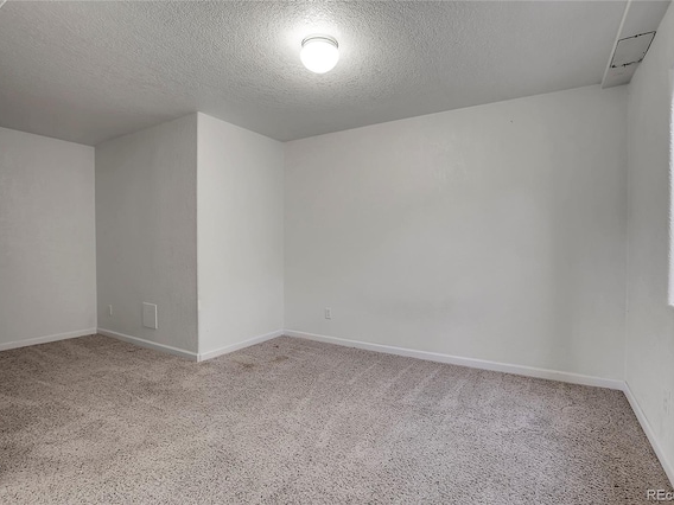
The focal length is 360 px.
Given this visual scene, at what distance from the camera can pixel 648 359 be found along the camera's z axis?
215cm

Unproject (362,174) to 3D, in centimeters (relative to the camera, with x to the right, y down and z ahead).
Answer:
(29, -87, 401)

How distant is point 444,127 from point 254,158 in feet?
7.10

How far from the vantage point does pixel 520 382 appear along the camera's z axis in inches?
118

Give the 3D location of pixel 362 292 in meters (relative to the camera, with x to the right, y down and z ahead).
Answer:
(0.29, 0.45, 4.03)

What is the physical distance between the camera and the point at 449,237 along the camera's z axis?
349 centimetres

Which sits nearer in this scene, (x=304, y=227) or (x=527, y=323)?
(x=527, y=323)

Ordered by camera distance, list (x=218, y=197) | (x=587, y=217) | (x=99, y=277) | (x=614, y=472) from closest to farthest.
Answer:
(x=614, y=472) → (x=587, y=217) → (x=218, y=197) → (x=99, y=277)

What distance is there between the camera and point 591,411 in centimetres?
243

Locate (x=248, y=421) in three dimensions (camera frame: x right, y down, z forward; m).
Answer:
(-0.58, 1.11, 2.36)

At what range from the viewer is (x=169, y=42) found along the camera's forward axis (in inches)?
90.9

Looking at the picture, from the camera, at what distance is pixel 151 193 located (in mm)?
4039

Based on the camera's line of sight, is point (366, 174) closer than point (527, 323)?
No

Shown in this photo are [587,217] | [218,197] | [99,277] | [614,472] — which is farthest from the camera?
[99,277]

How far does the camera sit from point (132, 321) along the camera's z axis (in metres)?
4.28

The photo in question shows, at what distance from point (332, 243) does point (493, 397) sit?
231 centimetres

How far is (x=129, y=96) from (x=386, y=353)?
3.45 m

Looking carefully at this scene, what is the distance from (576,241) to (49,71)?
4305mm

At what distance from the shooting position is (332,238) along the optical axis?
4.23 m

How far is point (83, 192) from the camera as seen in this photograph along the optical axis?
4.69 meters

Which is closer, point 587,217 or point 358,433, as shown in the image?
point 358,433

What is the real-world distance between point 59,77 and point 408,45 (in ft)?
8.65

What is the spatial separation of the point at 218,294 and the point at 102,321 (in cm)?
204
